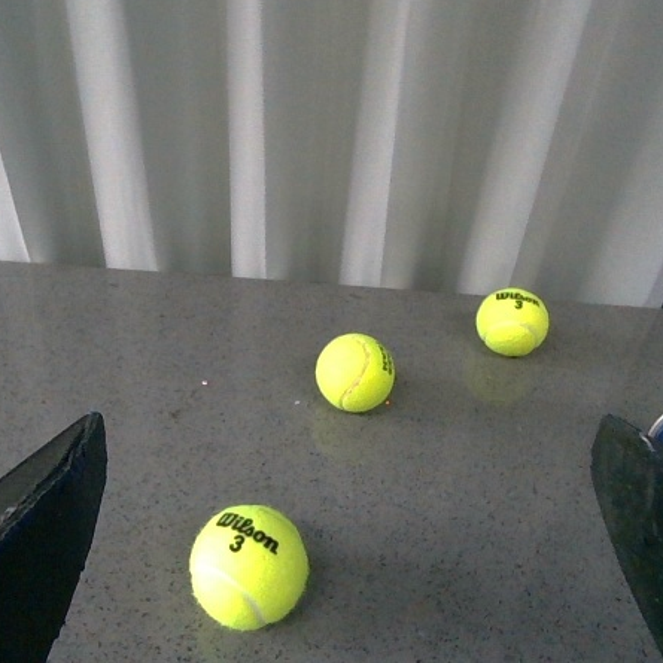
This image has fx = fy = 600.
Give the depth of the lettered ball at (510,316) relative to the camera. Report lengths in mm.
572
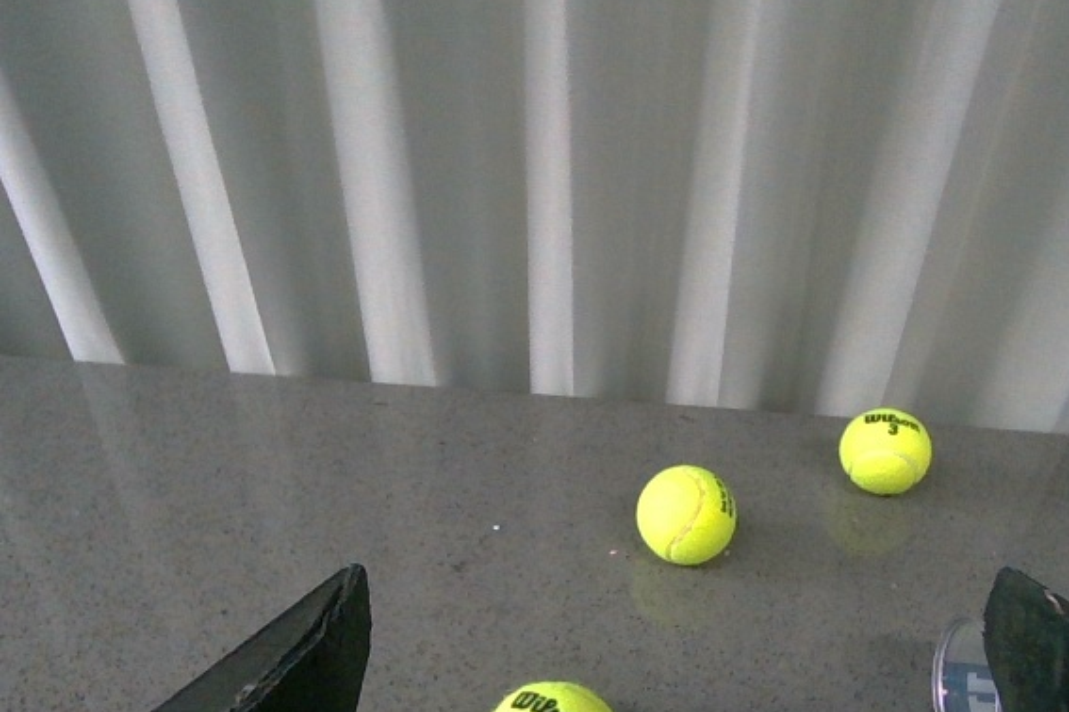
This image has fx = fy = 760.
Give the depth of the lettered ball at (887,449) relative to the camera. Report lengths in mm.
570
